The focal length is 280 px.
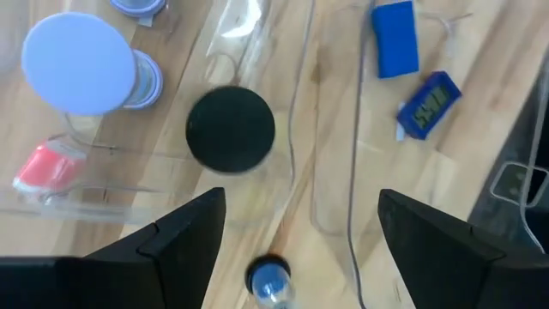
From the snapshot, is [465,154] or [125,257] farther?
[465,154]

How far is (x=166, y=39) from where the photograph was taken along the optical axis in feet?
0.716

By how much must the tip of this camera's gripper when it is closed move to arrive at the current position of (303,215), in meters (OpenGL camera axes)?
(0.017, -0.040, -0.168)

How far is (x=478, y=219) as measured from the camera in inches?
13.21

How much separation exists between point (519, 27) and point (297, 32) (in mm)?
260

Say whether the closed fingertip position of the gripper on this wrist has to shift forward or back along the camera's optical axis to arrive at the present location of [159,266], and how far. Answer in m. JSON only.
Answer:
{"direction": "back", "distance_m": 0.050}

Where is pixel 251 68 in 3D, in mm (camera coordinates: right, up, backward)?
(-21, 76, -240)

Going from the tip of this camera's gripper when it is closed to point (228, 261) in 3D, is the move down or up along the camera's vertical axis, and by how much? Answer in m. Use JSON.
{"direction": "down", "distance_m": 0.082}

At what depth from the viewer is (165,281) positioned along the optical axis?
62 mm

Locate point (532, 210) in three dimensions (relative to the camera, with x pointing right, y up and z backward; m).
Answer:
(0.268, -0.057, -0.287)

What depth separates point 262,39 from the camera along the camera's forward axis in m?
0.238

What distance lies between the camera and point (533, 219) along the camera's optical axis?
29.2 centimetres

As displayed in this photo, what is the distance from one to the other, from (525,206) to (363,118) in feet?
0.651

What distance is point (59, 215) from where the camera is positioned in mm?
220

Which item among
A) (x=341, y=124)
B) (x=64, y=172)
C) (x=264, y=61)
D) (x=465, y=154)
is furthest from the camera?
(x=465, y=154)

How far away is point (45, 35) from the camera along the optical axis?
0.378 ft

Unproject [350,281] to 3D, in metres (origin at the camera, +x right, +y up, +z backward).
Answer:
(0.083, -0.139, -0.308)

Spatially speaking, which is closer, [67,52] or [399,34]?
[67,52]

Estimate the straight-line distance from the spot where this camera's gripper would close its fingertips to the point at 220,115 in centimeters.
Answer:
6.3

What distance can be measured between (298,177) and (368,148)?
0.260 feet

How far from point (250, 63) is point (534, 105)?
34.8 centimetres

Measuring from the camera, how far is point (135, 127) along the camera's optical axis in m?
0.224

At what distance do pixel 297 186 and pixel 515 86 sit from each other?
11.15 inches

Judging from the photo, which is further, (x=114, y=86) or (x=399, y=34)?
(x=399, y=34)

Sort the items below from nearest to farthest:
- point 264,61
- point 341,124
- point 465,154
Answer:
1. point 264,61
2. point 341,124
3. point 465,154

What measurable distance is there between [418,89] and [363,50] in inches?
2.89

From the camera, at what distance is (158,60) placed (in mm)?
219
